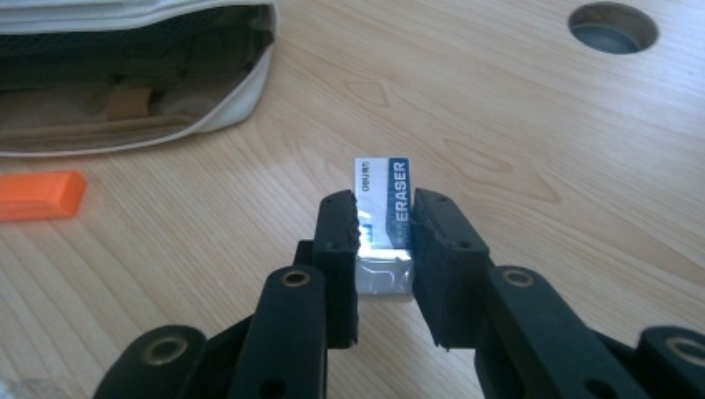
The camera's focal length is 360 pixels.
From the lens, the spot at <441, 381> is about 5.3 inches away.
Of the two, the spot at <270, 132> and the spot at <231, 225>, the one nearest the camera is the spot at <231, 225>.
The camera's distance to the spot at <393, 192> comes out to 3.6 inches.
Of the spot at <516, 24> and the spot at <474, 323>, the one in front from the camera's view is the spot at <474, 323>.
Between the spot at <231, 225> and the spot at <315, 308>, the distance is 4.9 inches.
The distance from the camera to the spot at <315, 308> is 2.4 inches.
